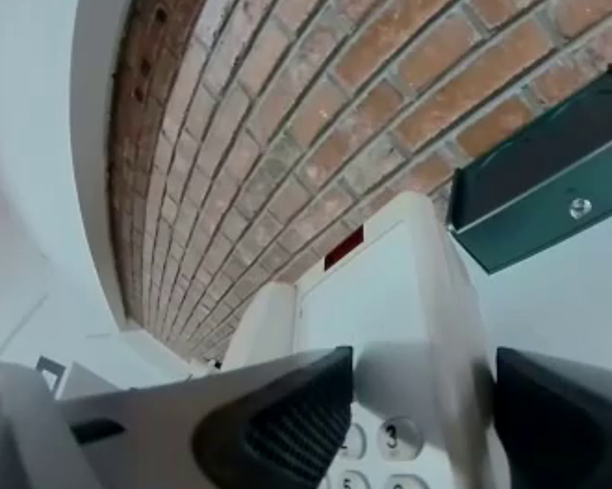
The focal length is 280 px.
Depth to point (446,389), please.
1: 0.08 m 2: 0.13 m
-> 1
Need to know the nearer one: point (232,402) or point (206,300).
1: point (206,300) 2: point (232,402)
-> 2
Distance, point (446,389) to point (206,300)?
1: 0.37 m 2: 1.15 m 3: 0.65 m
-> 2
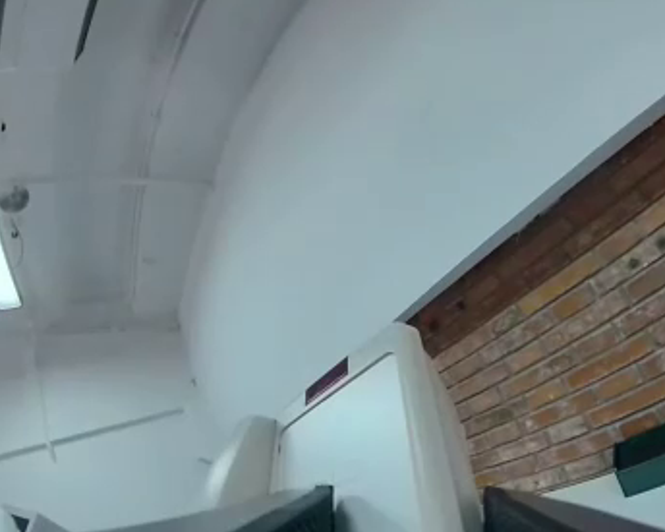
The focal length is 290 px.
Depth to point (459,99), please.
1: 0.50 m 2: 0.73 m
-> 2
Need to know the nearer one: point (439,196) or point (432,322).
1: point (432,322) 2: point (439,196)
-> 2
Distance, point (638,256) to point (375,132)?
1: 0.53 m 2: 0.83 m
-> 2
